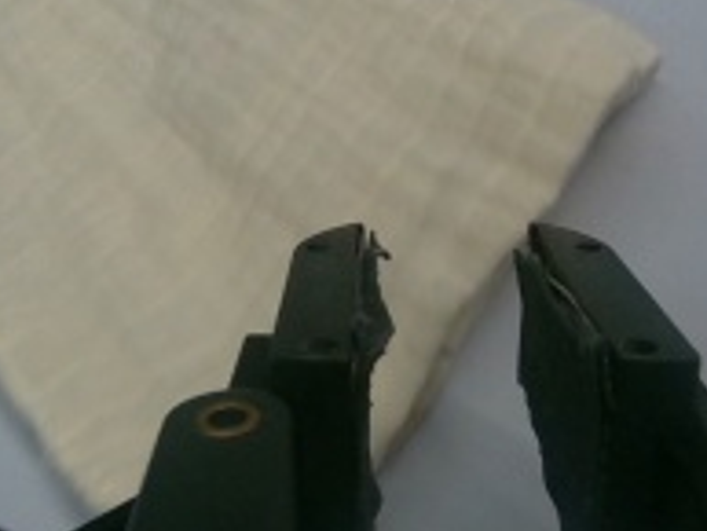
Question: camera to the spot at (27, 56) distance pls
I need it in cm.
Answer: It's 19.6 cm away.

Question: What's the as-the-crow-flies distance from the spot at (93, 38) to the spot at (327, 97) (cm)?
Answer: I get 6.6 cm.

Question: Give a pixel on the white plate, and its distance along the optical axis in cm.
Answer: I can't answer that: there isn't a white plate in the photo.

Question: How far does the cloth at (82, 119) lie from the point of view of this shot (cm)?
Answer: Roughly 18.4 cm from the viewpoint.

